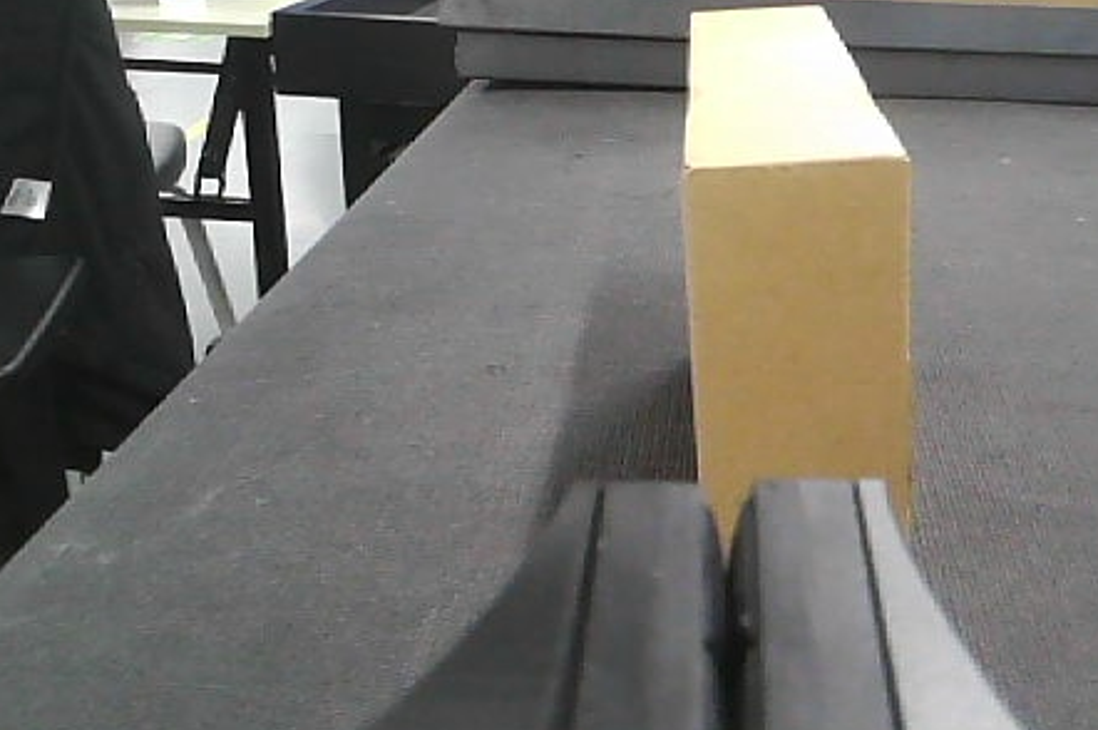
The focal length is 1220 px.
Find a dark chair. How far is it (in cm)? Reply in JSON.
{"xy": [13, 269], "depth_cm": 91.9}
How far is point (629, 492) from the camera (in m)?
0.103
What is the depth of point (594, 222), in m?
0.697
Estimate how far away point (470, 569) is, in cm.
38.5
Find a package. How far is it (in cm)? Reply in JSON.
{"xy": [796, 252], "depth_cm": 29.7}
